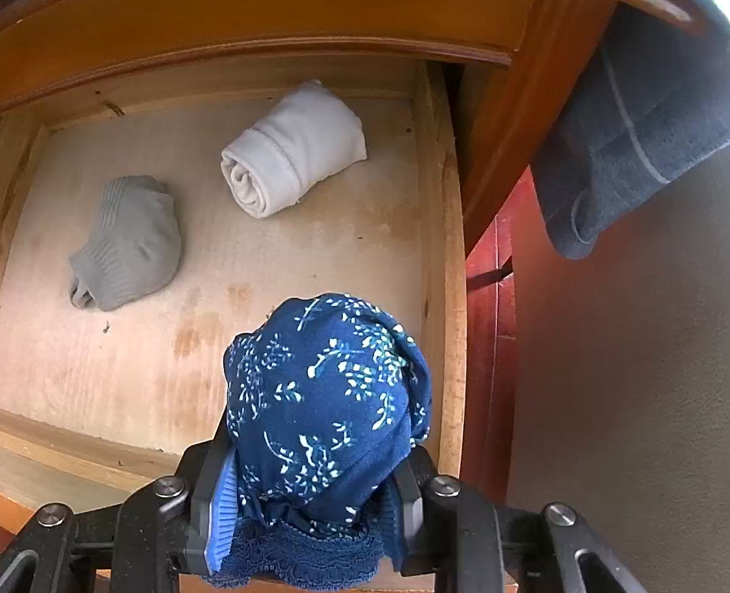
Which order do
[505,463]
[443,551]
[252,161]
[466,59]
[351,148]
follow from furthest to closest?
[505,463]
[351,148]
[252,161]
[466,59]
[443,551]

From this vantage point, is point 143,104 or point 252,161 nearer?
point 252,161

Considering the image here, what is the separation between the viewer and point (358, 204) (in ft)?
0.847

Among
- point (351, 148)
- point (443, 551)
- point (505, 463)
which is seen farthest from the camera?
point (505, 463)

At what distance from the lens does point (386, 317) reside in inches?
3.54

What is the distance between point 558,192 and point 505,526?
6.70 inches

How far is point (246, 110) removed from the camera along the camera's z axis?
278 millimetres

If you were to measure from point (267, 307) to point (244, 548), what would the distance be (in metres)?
0.168

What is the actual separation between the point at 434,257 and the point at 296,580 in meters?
0.162

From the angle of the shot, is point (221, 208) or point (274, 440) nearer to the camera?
point (274, 440)

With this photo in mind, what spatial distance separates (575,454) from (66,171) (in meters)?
0.470

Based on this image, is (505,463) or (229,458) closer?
(229,458)

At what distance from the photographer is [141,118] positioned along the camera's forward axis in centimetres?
27.7

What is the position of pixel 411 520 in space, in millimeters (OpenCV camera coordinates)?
(10, 44, 69)

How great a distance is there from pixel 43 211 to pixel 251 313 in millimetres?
219

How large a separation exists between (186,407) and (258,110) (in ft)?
0.736

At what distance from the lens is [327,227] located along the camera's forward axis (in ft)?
0.830

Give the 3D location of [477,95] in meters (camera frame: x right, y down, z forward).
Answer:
(0.059, -0.100, 0.177)

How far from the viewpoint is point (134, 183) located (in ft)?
0.737

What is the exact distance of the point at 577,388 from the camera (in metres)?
0.261

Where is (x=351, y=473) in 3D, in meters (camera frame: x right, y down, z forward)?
(-0.002, 0.036, 0.076)

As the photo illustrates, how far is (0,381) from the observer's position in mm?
212

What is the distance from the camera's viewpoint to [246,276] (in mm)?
243
